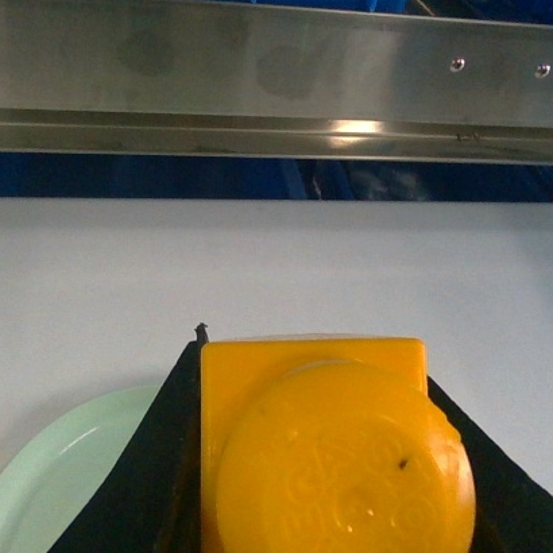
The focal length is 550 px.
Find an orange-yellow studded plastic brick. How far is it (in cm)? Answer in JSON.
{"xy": [329, 452], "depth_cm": 6.0}
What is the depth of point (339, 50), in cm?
30.7
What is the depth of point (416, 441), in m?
0.061
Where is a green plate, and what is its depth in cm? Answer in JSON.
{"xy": [35, 498], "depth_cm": 28.0}
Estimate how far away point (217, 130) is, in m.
0.344
